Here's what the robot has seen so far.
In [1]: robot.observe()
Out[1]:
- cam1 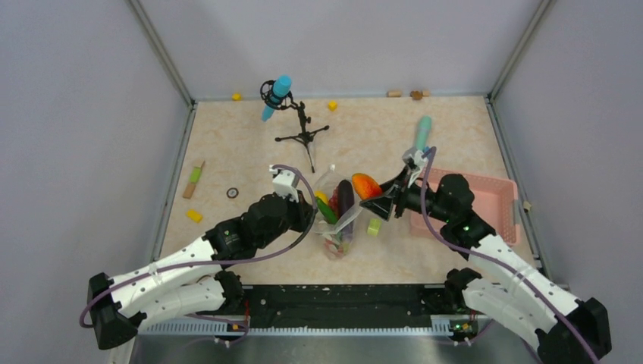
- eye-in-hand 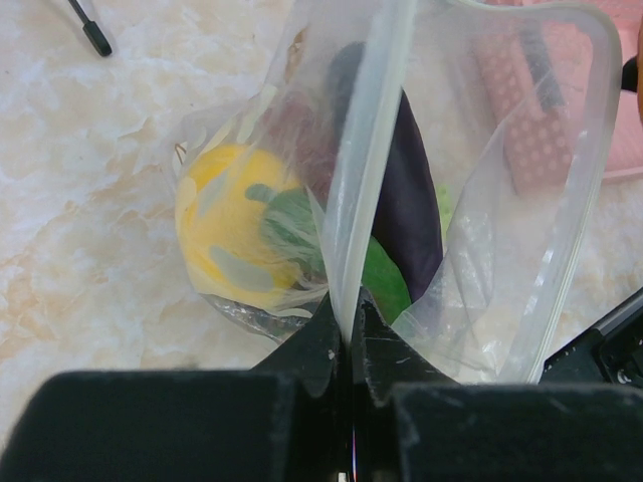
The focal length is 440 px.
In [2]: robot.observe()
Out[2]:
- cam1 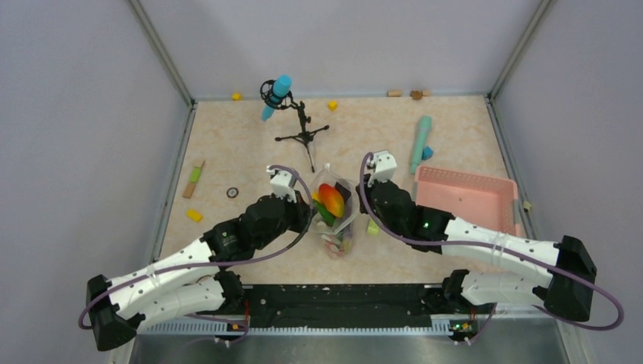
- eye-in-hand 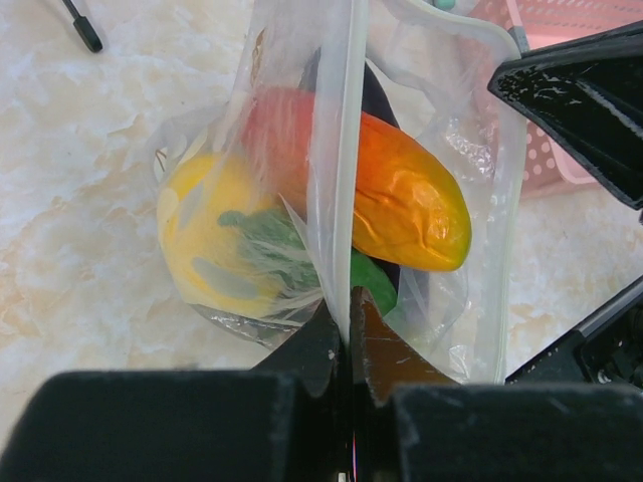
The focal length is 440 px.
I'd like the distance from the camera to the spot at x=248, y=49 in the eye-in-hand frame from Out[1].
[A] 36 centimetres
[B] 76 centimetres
[A]
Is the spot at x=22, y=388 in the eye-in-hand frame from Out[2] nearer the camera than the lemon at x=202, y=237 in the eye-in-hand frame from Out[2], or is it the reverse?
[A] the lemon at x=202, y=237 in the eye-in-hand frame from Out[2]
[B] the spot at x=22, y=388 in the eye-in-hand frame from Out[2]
[A]
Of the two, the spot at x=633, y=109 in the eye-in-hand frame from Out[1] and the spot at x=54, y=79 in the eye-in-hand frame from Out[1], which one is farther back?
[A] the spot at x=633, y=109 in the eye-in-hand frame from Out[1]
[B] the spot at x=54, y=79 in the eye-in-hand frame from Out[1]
[A]
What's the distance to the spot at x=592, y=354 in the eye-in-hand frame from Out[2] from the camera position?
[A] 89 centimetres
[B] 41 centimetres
[B]
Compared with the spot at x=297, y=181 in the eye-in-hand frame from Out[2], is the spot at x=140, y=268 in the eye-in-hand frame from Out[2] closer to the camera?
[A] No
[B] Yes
[A]
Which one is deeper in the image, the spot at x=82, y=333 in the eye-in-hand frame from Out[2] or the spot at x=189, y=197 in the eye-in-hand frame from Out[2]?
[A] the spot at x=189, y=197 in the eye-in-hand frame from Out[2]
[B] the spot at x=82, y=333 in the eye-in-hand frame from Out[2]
[B]
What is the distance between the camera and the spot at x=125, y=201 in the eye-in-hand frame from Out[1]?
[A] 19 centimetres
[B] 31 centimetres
[B]
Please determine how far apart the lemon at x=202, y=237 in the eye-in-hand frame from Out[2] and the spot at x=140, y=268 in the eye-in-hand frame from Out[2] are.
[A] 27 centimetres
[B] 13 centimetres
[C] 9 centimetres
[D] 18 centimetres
[B]
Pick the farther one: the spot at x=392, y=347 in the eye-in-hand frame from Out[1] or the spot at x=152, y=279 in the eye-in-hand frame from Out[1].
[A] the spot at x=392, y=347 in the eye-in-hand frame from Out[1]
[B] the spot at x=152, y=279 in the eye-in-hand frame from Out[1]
[B]
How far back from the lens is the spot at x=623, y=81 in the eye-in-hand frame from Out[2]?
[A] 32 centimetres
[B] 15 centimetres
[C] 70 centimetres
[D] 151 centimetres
[B]
